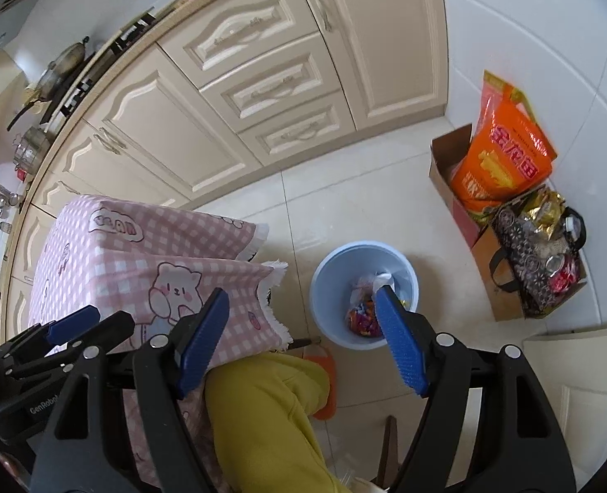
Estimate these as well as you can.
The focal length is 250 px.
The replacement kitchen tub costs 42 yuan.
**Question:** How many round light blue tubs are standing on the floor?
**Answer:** One

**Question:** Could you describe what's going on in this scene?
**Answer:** This is a kitchen seen from above, with cream cabinets and a pale tiled floor. Someone in yellow-green trousers is beside a table draped with a checked cloth, and a tub with some items in it sits on the floor. Cardboard boxes holding bags and other items stand against the wall, and a black gripper with blue pads is in the foreground.

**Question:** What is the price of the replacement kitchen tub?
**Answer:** 42 yuan

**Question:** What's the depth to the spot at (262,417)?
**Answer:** approximately 0.289 meters

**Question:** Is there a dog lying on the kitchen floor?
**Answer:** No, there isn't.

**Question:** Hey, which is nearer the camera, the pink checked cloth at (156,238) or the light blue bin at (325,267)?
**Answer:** the pink checked cloth

